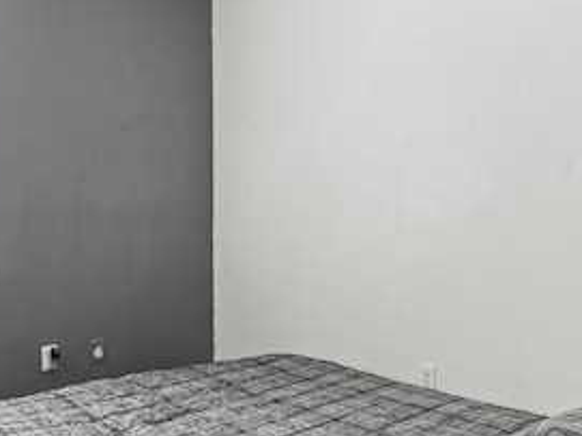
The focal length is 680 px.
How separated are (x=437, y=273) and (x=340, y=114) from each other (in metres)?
0.93

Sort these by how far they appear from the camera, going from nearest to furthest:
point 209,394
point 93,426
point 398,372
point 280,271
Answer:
point 93,426 → point 209,394 → point 398,372 → point 280,271

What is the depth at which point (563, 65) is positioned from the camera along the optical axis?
257 cm

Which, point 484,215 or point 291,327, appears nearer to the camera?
point 484,215

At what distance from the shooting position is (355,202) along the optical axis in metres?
3.34

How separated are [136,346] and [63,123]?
1.29 metres

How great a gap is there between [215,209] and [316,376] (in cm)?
161

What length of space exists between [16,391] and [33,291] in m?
0.51

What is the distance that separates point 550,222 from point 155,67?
232 centimetres

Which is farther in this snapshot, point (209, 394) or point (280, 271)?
point (280, 271)

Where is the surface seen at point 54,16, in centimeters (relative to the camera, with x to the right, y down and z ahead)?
(-122, -104, 344)

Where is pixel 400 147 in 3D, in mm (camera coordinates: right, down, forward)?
(486, -318, 3127)

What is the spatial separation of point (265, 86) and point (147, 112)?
0.68 metres

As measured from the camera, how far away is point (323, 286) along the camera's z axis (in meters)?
3.51

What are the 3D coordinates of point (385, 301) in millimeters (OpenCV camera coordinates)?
(432, 391, 3210)

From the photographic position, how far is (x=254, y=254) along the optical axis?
154 inches

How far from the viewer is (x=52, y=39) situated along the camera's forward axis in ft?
11.3

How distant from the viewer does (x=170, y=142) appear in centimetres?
395

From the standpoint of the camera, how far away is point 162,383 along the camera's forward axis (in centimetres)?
259

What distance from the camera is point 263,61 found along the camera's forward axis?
3812mm

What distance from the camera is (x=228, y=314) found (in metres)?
4.08

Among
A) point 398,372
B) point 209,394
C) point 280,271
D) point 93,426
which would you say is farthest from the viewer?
point 280,271
